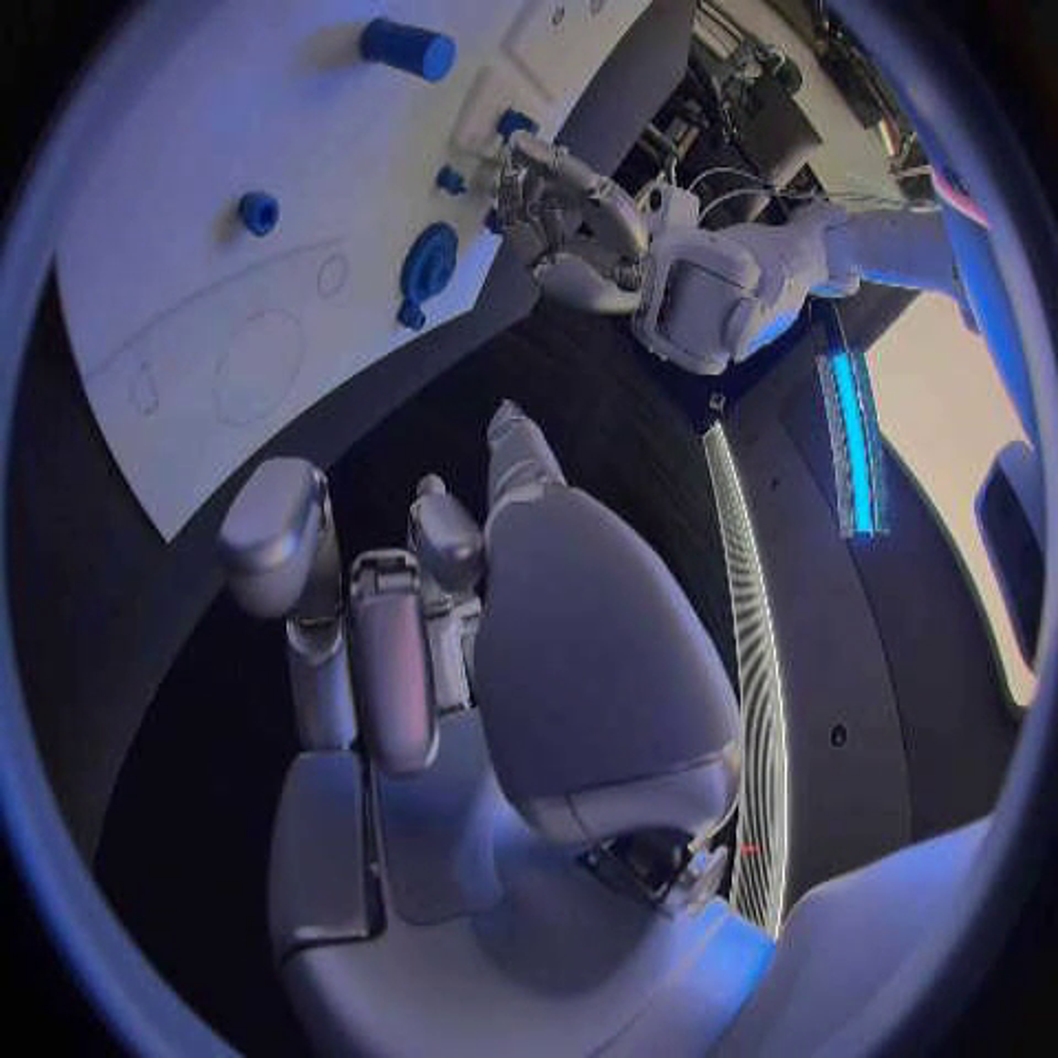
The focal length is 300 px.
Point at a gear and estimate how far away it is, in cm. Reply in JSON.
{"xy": [430, 263], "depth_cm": 20.0}
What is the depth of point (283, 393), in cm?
15.5
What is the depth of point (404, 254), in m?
0.183
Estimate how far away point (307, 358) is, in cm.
16.0
